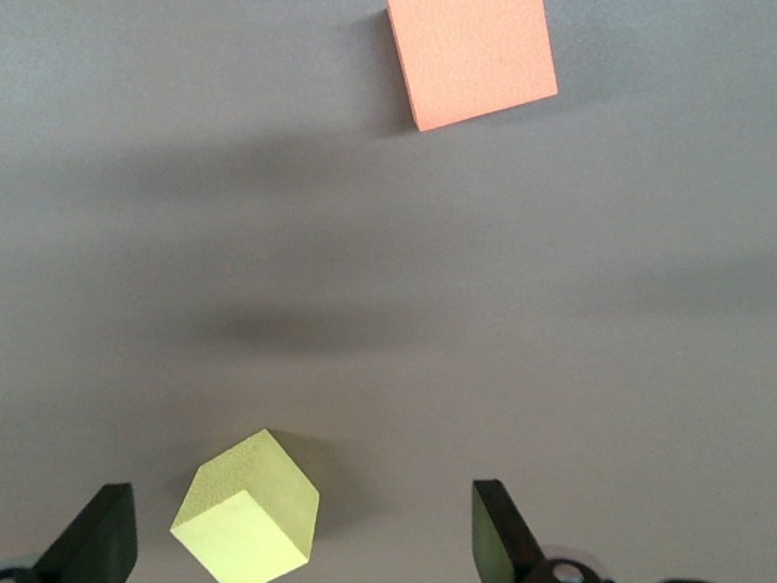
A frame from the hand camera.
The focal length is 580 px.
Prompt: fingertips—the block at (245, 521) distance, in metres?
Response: Roughly 0.194 meters

